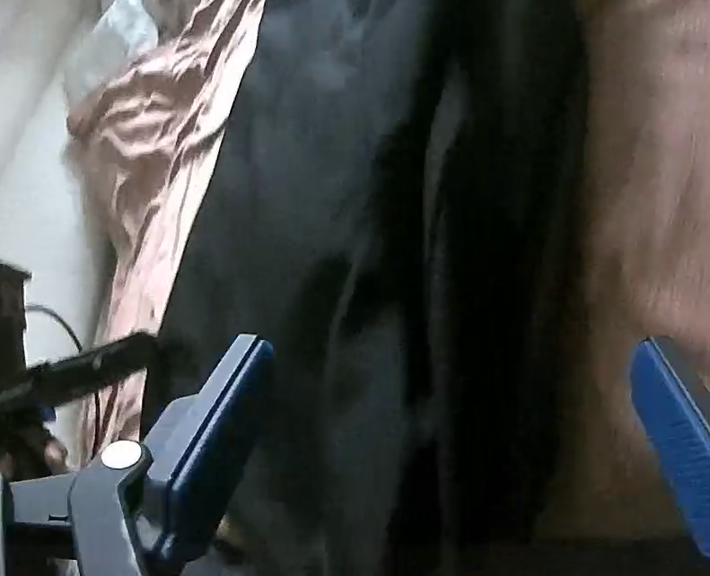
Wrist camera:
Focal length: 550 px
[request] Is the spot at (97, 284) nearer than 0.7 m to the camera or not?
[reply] no
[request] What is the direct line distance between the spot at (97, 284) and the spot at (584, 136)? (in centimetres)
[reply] 135 cm
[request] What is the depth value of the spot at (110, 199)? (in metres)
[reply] 1.20 m
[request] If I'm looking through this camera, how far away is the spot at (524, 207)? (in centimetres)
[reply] 17 cm
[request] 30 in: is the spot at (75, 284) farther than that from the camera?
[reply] yes
